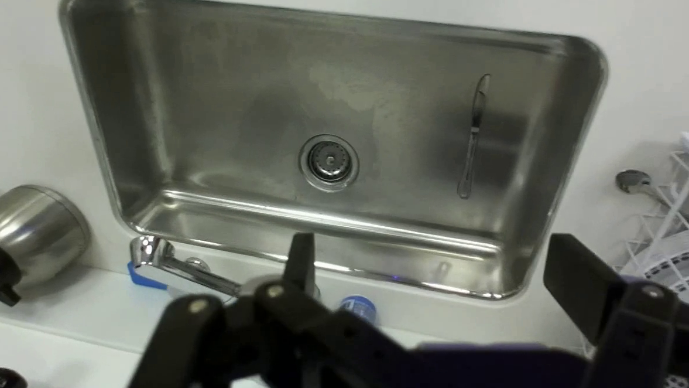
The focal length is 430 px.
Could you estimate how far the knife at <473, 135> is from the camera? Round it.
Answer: 28 in
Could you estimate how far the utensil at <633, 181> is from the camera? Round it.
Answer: 21 in
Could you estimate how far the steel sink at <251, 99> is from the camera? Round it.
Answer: 30 in
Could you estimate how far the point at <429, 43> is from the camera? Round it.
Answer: 25 in
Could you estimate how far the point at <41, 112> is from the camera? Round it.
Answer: 28 in
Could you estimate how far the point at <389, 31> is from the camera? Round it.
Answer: 26 in
